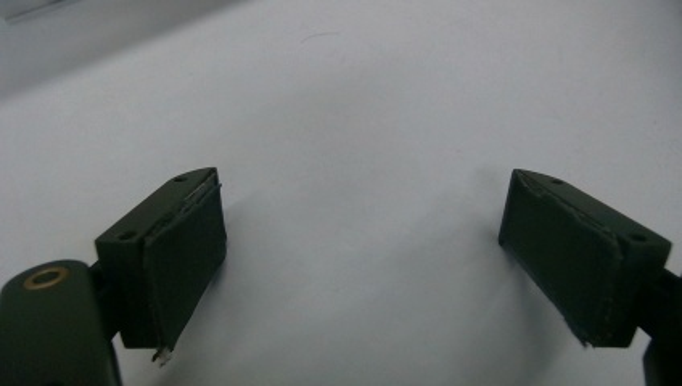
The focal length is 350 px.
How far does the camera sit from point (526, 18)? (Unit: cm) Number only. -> 14.4
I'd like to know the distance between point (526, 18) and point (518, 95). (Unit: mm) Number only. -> 43
